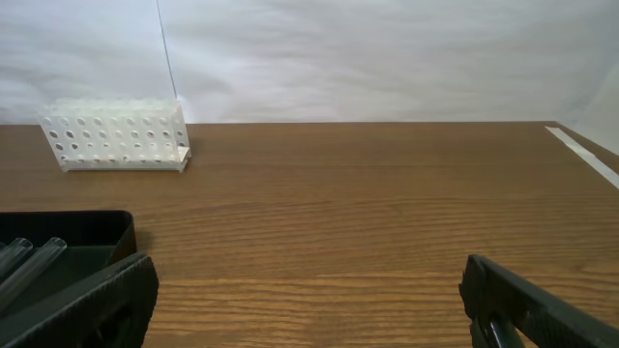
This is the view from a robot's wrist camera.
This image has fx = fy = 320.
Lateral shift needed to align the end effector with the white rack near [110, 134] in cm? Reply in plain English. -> 28.9 cm to the left or so.
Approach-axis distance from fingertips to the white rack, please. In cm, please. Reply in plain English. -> Still 30.0 cm.
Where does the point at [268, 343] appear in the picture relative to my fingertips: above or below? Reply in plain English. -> The point at [268, 343] appears below the fingertips in the picture.
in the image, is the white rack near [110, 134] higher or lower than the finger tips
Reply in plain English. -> In the image, the white rack near [110, 134] appears higher than the finger tips.
